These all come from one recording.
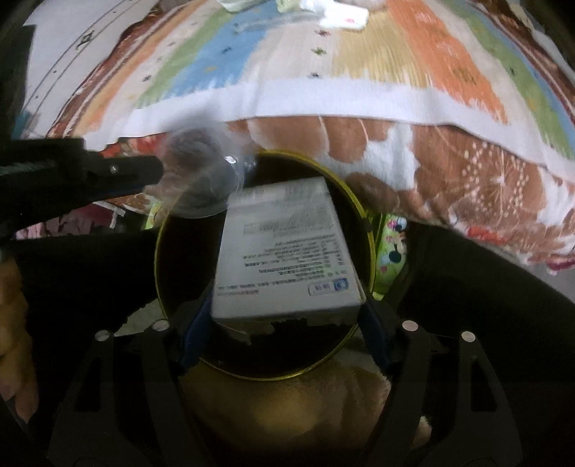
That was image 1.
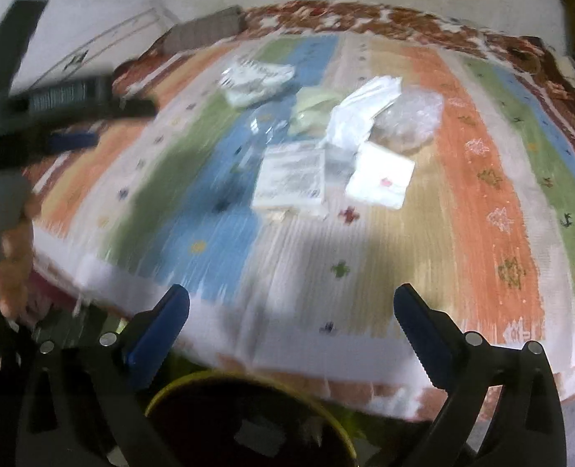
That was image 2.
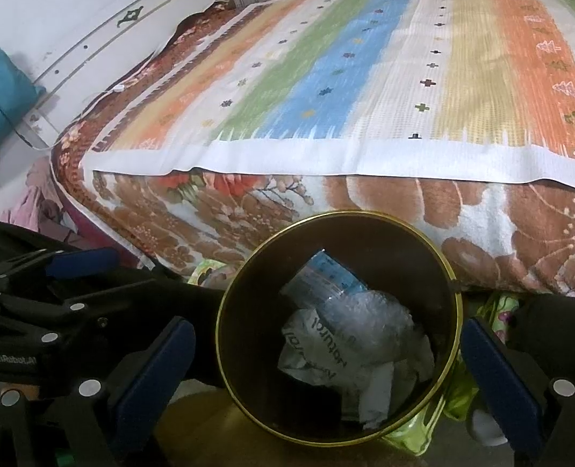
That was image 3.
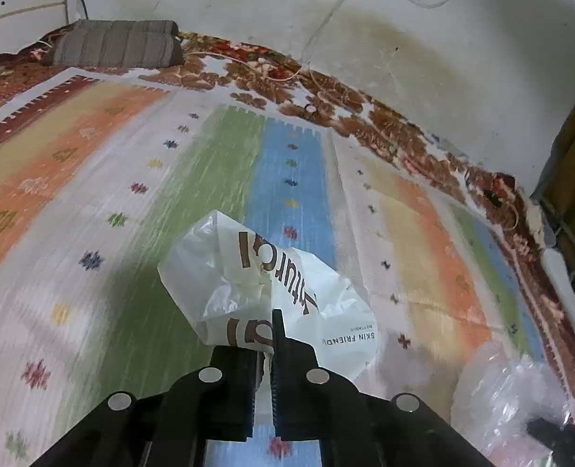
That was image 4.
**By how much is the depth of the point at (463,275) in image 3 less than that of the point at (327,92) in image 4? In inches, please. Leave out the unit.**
19

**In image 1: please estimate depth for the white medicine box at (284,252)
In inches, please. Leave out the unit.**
4

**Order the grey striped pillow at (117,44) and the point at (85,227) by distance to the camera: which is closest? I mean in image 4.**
point at (85,227)

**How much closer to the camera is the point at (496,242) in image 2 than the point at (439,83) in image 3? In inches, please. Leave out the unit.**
6

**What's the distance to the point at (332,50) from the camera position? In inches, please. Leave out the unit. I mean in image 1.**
7

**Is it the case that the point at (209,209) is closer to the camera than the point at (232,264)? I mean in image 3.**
Yes.

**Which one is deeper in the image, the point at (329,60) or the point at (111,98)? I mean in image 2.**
point at (329,60)

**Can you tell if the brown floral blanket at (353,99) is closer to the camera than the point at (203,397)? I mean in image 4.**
No.

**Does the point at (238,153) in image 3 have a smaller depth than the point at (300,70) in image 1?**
No.

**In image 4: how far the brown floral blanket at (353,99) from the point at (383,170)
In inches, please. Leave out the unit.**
13

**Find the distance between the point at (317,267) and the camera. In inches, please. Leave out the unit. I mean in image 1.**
4

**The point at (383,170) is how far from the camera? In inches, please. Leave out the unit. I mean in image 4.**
25

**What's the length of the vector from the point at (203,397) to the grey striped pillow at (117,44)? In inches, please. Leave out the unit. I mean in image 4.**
35

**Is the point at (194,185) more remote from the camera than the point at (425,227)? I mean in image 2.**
Yes.

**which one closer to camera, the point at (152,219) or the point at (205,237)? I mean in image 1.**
point at (205,237)

